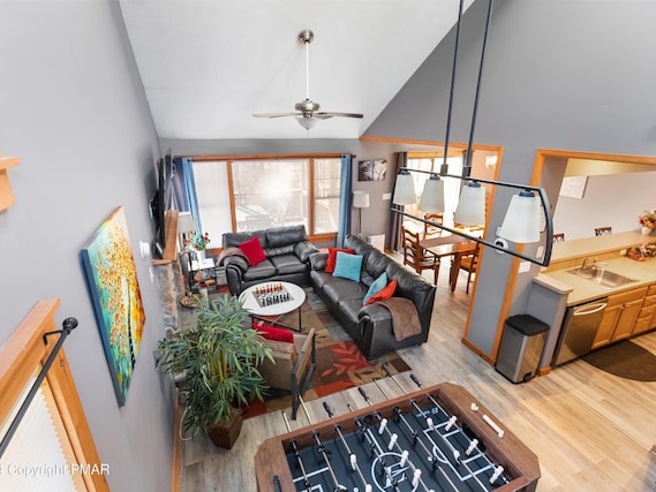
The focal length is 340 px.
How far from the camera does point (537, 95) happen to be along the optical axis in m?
3.08

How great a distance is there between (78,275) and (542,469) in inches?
141

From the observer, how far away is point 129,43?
3.23 meters

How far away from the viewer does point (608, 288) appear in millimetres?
3907

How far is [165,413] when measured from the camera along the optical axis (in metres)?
2.71

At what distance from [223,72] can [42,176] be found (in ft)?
11.5

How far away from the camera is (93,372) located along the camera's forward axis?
4.15 feet

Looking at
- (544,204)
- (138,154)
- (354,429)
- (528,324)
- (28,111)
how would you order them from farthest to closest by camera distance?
(528,324) > (138,154) > (354,429) > (544,204) > (28,111)

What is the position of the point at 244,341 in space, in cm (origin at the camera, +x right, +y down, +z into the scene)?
(-59, 68, 240)

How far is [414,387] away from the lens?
3.69 metres

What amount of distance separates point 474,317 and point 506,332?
1.63 ft

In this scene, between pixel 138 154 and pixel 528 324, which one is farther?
pixel 528 324

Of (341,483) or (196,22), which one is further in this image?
(196,22)

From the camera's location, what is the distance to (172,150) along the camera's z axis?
18.1ft

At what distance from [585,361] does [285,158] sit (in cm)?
539

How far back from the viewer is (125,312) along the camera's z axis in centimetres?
176

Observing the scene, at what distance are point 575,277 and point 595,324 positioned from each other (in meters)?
0.59

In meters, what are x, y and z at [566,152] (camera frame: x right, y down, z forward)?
(2.06, -0.80, 2.89)

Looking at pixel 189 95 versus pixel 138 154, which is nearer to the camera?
pixel 138 154

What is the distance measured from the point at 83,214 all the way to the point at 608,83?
355 centimetres

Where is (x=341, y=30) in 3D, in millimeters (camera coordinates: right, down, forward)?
(152, -2355, 3689)

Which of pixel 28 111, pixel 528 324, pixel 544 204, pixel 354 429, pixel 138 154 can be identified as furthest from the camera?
pixel 528 324

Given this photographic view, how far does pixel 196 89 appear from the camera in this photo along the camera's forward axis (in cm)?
428
